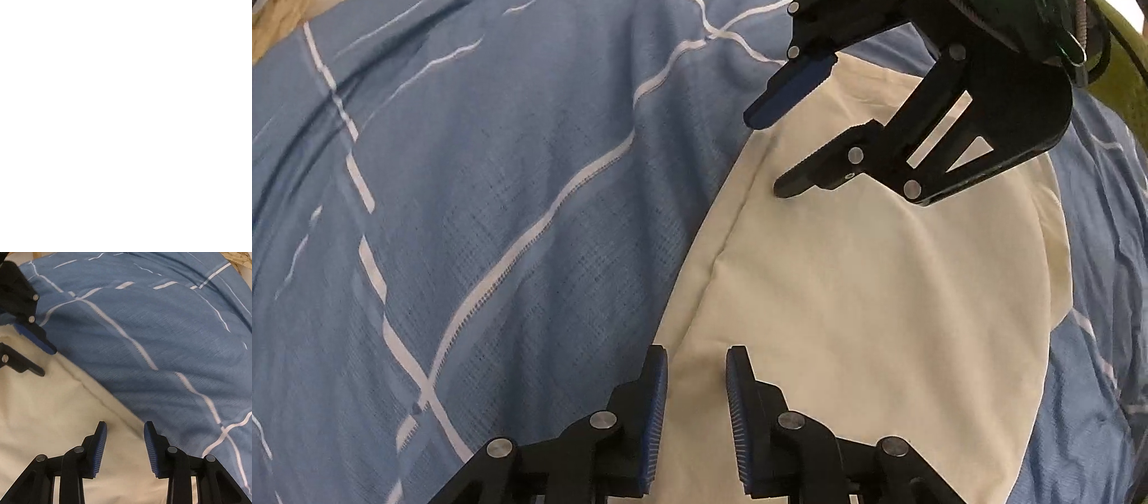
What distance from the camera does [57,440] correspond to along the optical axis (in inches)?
4.24

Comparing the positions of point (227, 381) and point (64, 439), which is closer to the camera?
point (64, 439)

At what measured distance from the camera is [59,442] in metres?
0.107

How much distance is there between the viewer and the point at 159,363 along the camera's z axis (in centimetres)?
15.6

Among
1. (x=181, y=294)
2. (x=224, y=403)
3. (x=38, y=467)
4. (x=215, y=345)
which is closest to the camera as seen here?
(x=38, y=467)

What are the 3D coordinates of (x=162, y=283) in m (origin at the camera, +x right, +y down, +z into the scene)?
(0.083, -0.220, 0.239)

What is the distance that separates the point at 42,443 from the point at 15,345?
0.458 ft

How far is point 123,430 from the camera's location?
0.384 ft

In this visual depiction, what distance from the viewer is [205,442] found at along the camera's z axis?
0.128 meters

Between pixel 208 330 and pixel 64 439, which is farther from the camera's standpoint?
pixel 208 330

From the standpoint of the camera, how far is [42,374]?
0.122m

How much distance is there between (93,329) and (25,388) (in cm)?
11.7

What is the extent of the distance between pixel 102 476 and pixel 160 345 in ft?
0.541

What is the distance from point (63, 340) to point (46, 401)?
8.7 centimetres

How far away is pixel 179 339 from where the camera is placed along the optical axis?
0.165 meters

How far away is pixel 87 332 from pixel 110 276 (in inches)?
6.29

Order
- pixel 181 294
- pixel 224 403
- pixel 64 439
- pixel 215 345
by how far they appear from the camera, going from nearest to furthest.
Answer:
pixel 64 439
pixel 224 403
pixel 215 345
pixel 181 294

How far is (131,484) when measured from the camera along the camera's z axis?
97 millimetres

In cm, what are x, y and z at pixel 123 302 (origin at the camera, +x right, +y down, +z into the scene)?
(-0.3, -11.3, 17.5)

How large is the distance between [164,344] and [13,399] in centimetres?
20.4

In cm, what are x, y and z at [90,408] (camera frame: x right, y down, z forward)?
(-3.5, 2.9, 12.3)

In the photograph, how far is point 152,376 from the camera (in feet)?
0.485

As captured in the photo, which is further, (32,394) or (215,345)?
(215,345)
